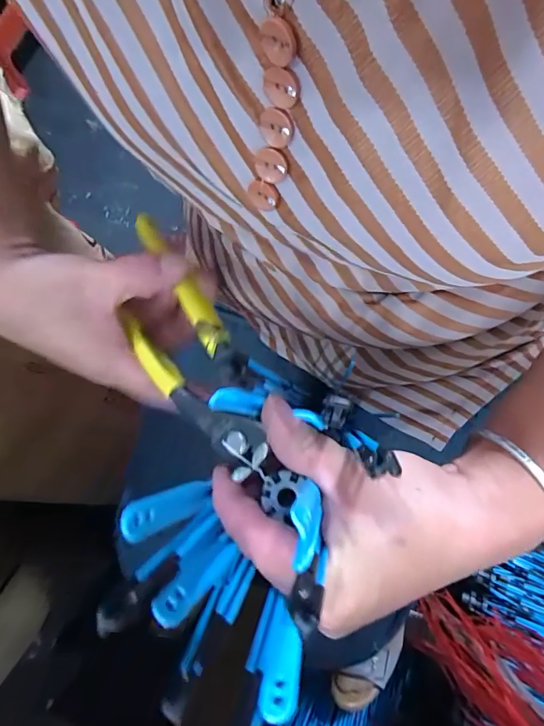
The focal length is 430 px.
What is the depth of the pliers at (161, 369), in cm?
22.2
